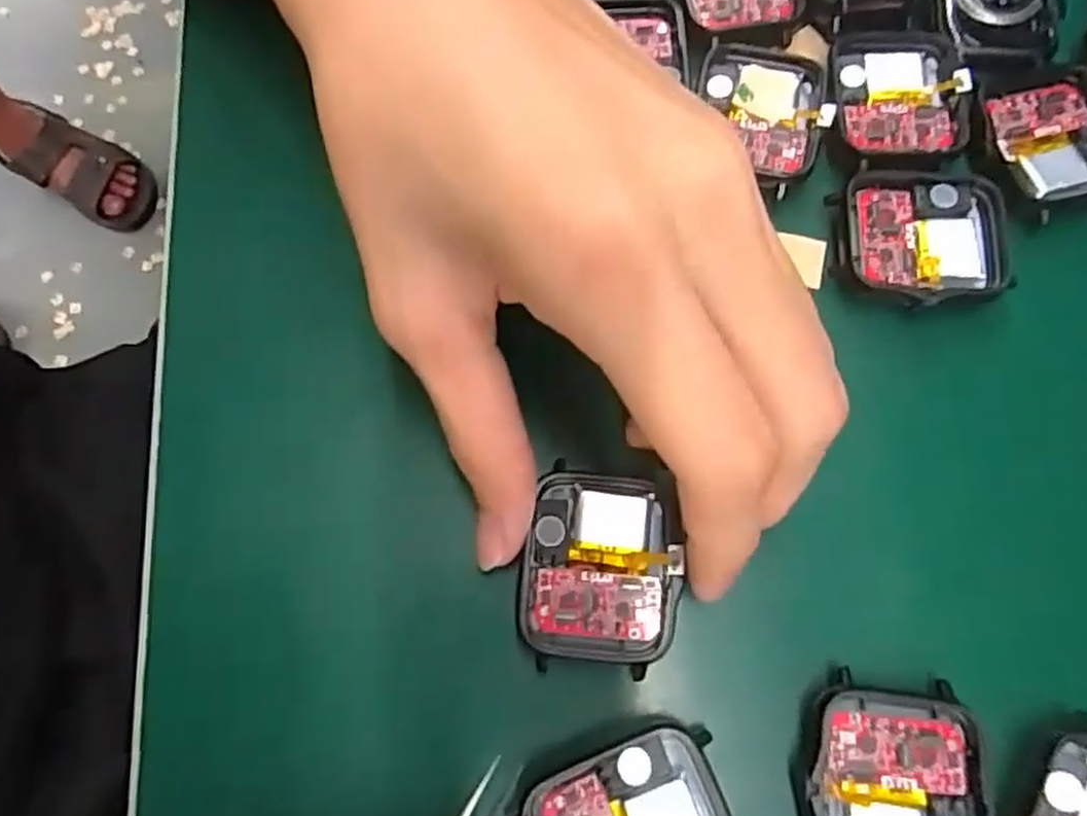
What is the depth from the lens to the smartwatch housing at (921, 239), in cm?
20.5
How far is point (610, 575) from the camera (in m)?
0.174
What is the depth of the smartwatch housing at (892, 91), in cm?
21.8
